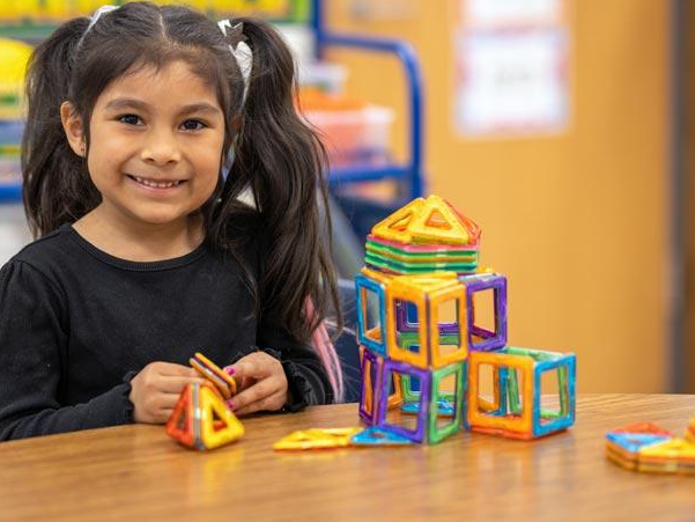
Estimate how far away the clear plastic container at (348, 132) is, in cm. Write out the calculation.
Opposite edges: (305, 118), (393, 118)
True size ~ 14.0 cm
Apparent size = 393 - 305 = 88 px
Focal length ~ 2150 px
Depth = focal length * true size / apparent size = 2150 * 14.0 / 88 = 342.0 cm
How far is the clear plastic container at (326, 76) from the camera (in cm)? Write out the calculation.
Opposite edges: (299, 75), (346, 80)
True size ~ 8.3 cm
Apparent size = sqrt((346 - 299)**2 + (80 - 75)**2) = 47 px
Depth = focal length * true size / apparent size = 2150 * 8.3 / 47 = 379.7 cm
